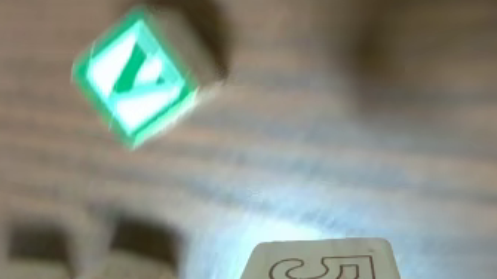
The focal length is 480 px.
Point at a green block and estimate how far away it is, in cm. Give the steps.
Pixel: (147, 74)
Endpoints: (98, 109), (191, 36)
Span in the image = sqrt((191 - 98)^2 + (109 - 36)^2) = 118 px
True span: about 3.7 cm
Distance = focal length * true span / span in the image = 480 * 3.7 / 118 = 15.1 cm
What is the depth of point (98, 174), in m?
0.186
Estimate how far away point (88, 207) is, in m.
0.190
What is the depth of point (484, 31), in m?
0.155
